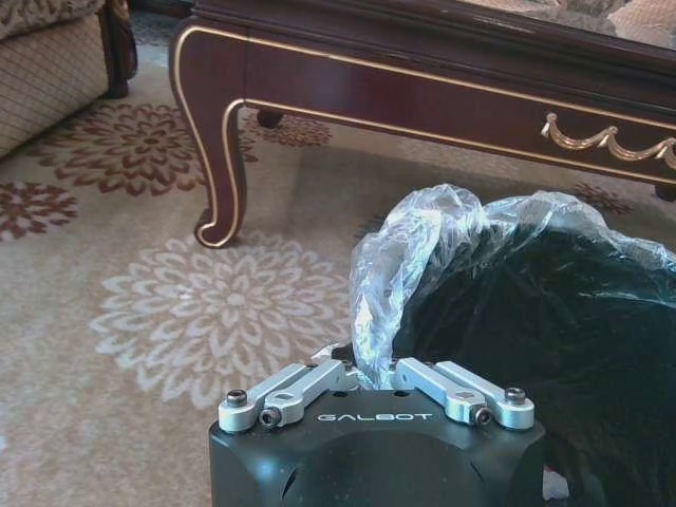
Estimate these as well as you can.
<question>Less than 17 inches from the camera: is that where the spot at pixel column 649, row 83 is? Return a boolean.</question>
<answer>false</answer>
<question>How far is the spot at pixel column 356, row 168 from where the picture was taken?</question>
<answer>51.1 inches</answer>
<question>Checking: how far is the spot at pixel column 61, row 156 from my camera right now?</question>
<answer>40.8 inches</answer>
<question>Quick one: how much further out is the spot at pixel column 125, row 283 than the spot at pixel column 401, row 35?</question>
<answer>5.3 inches</answer>
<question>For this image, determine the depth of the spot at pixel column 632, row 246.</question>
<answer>9.4 inches</answer>
